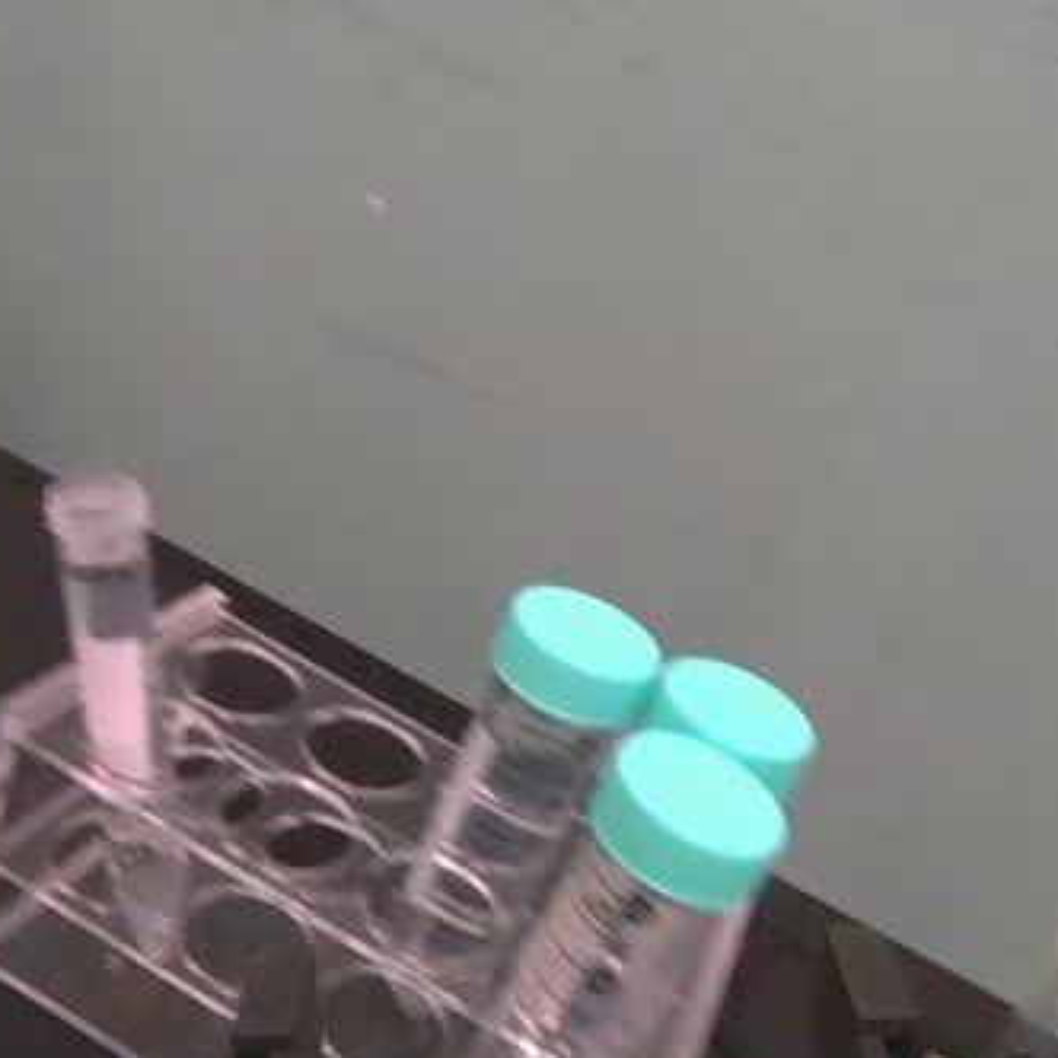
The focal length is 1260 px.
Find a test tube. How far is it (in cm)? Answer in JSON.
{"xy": [97, 517], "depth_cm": 24.2}
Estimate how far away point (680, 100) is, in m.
0.70
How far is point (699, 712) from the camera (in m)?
0.25
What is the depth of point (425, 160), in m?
0.76
